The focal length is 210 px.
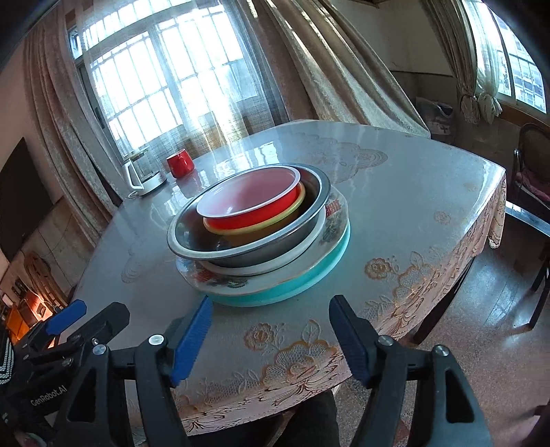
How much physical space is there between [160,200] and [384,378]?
0.670 m

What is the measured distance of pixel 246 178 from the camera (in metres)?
0.262

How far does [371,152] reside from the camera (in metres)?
0.401

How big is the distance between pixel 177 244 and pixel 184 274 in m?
0.034

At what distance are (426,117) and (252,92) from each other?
5.452ft

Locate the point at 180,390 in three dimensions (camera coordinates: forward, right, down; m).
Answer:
(0.141, -0.080, 0.134)

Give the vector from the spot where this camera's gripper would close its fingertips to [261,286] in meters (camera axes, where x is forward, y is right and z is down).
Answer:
(0.033, -0.008, 0.000)

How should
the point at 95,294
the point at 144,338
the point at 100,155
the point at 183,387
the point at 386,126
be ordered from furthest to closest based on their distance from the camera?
the point at 386,126, the point at 100,155, the point at 95,294, the point at 144,338, the point at 183,387

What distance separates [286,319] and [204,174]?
0.566 metres

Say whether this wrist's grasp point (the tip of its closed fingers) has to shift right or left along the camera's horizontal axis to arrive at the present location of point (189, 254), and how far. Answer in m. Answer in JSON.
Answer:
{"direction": "left", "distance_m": 0.068}

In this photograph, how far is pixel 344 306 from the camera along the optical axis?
9.7cm

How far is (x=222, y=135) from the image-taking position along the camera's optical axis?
1089 millimetres

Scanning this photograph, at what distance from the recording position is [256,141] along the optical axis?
772 mm

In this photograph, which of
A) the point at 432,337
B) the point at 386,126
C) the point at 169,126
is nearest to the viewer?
the point at 432,337

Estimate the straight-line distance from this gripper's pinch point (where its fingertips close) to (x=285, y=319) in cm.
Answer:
5.9

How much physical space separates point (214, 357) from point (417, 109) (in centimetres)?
236.8

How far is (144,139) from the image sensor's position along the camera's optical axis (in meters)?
1.205

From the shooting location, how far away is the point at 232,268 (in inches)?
7.30

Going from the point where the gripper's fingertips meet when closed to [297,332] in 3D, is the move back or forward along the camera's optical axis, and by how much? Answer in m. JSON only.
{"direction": "forward", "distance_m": 0.034}

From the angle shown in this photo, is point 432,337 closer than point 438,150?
No

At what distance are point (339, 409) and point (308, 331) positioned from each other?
0.806 metres

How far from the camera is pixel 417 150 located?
35.8 centimetres

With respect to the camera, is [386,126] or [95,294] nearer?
[95,294]

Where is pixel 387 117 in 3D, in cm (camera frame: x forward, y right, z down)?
(104.2, 75.3, -78.8)

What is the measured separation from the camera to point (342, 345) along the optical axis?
86 mm

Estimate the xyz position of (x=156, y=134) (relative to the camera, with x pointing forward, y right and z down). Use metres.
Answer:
(1.226, -0.820, -0.759)

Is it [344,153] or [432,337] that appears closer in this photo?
[344,153]
